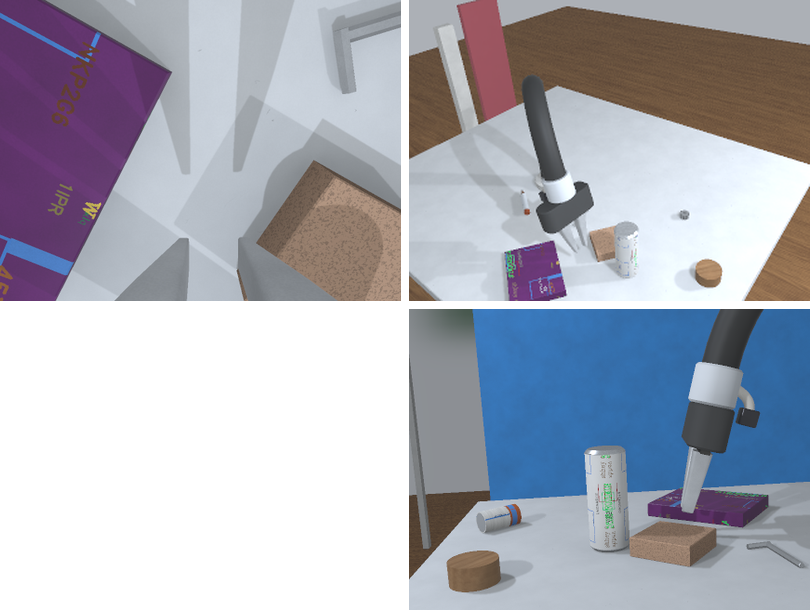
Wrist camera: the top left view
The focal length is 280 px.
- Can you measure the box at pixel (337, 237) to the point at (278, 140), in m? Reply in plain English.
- From the box at pixel (337, 237) to the point at (278, 140) it is 0.057 m.
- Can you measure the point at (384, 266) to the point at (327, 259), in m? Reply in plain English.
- From the point at (384, 266) to the point at (327, 259) it is 0.032 m.
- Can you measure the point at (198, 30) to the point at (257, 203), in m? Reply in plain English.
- From the point at (198, 30) to the point at (257, 203) it is 0.099 m.
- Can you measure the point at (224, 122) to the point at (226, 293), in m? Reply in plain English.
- From the point at (224, 122) to the point at (226, 293) it is 0.112 m.
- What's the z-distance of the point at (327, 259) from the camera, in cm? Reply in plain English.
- The point at (327, 259) appears at a camera distance of 14.5 cm.
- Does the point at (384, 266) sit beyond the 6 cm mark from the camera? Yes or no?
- yes
